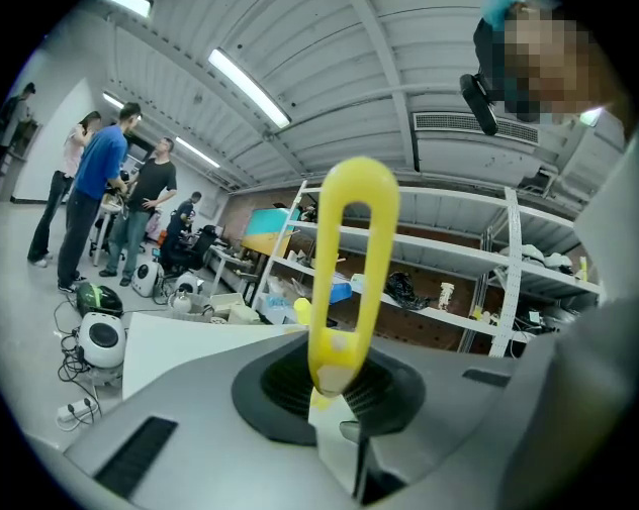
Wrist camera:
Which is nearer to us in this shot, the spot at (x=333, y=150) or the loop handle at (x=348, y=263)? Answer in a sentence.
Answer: Between the spot at (x=333, y=150) and the loop handle at (x=348, y=263), the one closer to the camera is the loop handle at (x=348, y=263).
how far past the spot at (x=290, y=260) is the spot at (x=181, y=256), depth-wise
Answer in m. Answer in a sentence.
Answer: In this image, the spot at (x=181, y=256) is behind the spot at (x=290, y=260) by roughly 0.50 m.
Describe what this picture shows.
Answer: A fisheye view of a workshop-like room with a yellow loop-shaped piece in the foreground, white metal shelves behind it, and several people standing on the left.
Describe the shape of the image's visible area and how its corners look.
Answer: Rounded fisheye view with dark corners
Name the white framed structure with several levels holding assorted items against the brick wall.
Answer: A shelving unit
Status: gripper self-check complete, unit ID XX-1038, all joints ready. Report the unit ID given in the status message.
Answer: XX-1038
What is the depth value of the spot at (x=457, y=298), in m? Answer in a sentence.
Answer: From where the picture was taken, the spot at (x=457, y=298) is about 1.12 m away.
